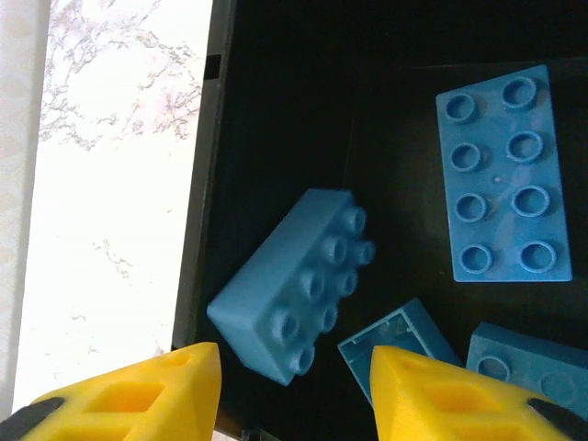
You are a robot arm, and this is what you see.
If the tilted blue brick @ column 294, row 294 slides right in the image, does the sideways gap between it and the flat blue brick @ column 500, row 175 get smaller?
Yes.
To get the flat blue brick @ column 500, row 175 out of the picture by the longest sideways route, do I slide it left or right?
Left.
